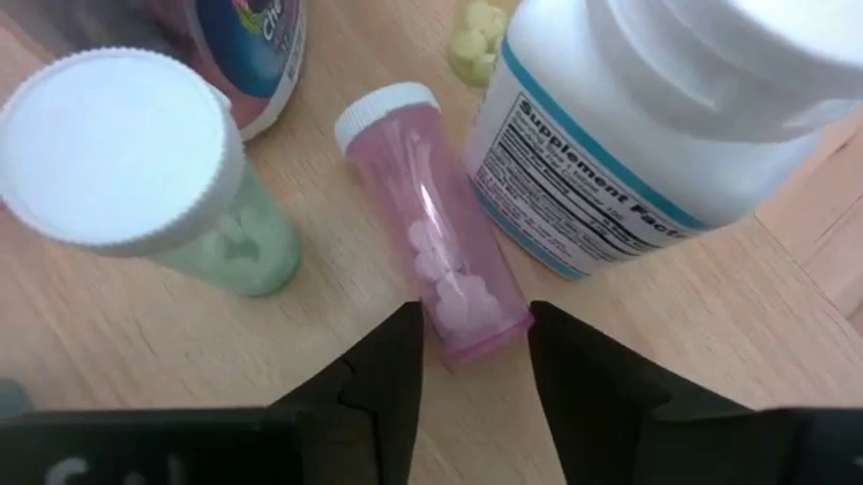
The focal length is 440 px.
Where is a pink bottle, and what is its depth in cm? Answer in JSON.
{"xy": [402, 156], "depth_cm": 10.1}
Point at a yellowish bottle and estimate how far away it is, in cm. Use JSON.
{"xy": [480, 22], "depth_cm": 12.3}
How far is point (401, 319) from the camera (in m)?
0.09
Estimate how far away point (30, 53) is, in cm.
11.7
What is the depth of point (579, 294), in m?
0.12
